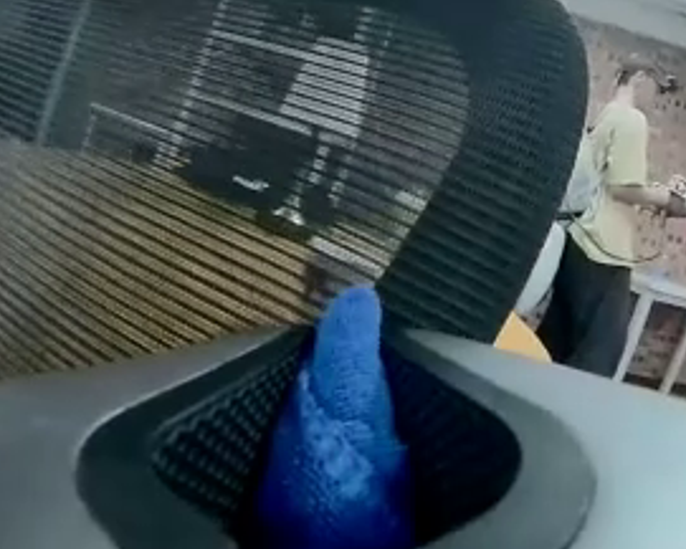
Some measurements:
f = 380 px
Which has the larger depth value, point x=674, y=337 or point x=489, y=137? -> point x=674, y=337
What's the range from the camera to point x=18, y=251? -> approx. 5.0 in
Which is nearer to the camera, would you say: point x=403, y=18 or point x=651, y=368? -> point x=403, y=18
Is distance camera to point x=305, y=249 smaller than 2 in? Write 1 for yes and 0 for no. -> 0
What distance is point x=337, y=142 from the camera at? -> approx. 4.8 in
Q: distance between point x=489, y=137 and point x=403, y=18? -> approx. 2.1 in
